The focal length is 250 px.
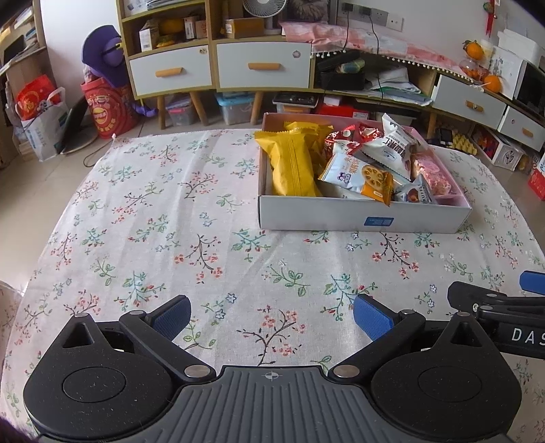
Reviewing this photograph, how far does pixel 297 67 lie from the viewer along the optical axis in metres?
0.82

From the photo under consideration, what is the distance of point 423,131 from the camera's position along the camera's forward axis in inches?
41.46

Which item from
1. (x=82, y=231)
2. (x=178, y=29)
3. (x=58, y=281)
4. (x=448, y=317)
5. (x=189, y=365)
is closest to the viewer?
(x=189, y=365)

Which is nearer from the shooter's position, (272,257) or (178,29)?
(272,257)

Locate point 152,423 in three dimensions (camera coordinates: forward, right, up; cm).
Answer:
(3.9, -2.6, -4.0)

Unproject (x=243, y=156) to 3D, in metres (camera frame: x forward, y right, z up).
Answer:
(0.356, -0.043, 0.115)

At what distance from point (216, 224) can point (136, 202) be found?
0.405ft

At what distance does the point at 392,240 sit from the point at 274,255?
0.425ft

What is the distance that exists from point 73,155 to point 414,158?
1.49m

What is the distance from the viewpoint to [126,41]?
0.68 metres

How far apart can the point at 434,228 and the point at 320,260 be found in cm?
14.8

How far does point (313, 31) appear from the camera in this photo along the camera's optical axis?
72.1 centimetres

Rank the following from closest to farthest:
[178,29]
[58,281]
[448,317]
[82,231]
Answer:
[448,317], [58,281], [82,231], [178,29]

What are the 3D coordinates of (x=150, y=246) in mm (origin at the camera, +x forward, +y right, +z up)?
(255, -133, -11)

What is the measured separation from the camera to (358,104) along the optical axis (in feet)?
3.05

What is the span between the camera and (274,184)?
251mm

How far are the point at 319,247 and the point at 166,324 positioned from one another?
0.18 m

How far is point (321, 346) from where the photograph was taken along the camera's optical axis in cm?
19.1

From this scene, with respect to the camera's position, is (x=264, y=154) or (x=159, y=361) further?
(x=264, y=154)

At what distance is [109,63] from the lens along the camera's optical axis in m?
0.76

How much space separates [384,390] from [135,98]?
125.0 centimetres

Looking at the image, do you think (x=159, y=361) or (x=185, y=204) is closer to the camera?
(x=159, y=361)

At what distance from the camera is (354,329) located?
0.20 m
